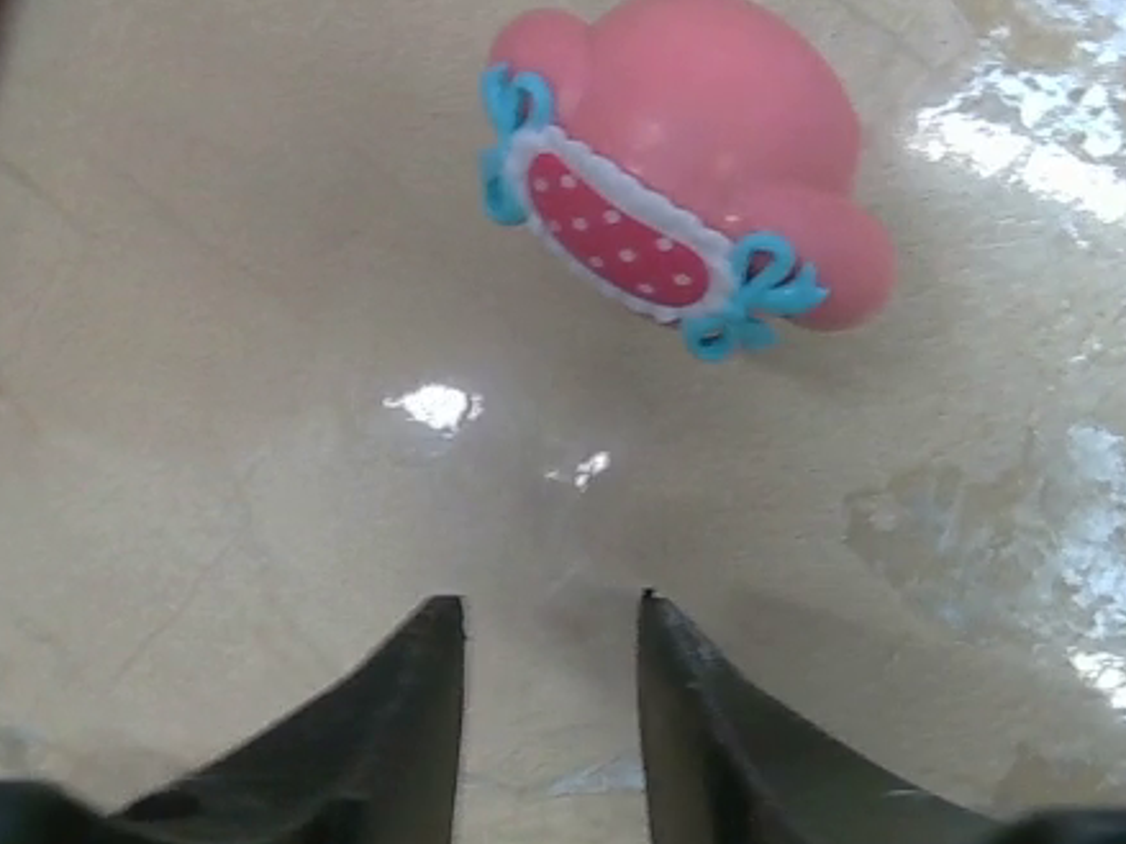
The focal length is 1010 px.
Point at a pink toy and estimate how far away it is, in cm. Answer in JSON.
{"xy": [678, 134], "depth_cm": 11.0}
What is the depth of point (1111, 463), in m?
0.154
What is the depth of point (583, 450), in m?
0.180
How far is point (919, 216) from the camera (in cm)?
15.5
